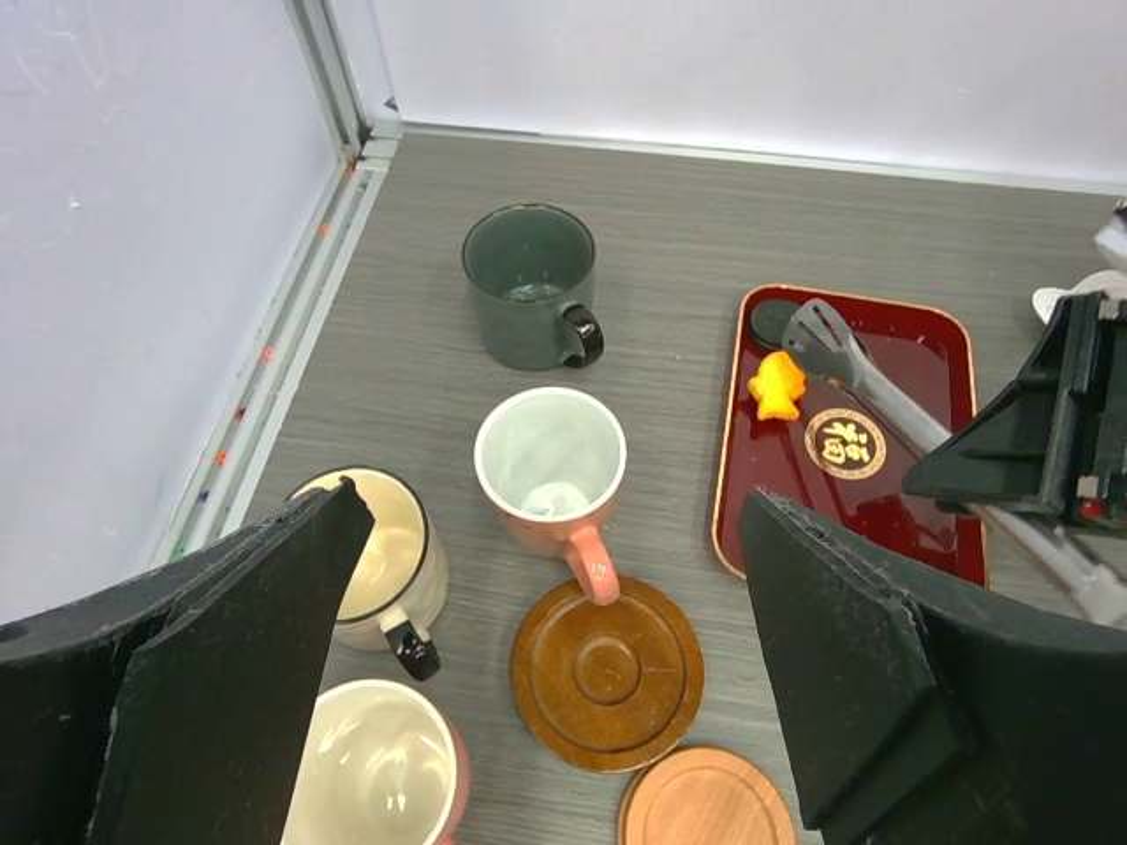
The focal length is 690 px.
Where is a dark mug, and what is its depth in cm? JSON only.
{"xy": [525, 254], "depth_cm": 51.0}
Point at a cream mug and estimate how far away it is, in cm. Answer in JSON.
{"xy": [550, 449], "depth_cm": 42.9}
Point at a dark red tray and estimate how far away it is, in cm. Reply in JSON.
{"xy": [918, 344], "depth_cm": 52.2}
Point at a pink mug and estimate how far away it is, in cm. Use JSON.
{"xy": [384, 761], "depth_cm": 36.9}
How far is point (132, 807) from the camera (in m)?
0.07
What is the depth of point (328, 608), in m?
0.14
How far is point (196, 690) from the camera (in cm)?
8.4
